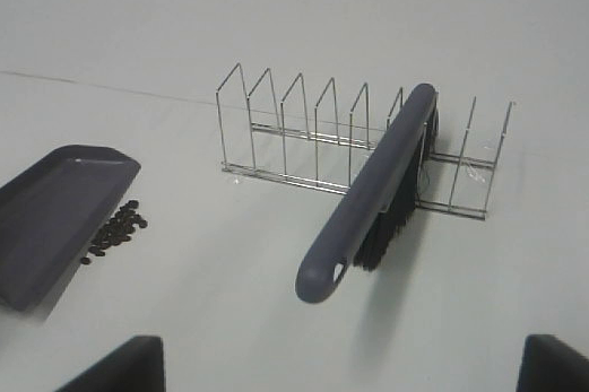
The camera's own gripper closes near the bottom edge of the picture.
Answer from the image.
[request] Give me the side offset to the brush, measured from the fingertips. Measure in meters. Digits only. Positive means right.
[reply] +0.030
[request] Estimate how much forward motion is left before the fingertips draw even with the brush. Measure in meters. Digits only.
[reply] 0.329
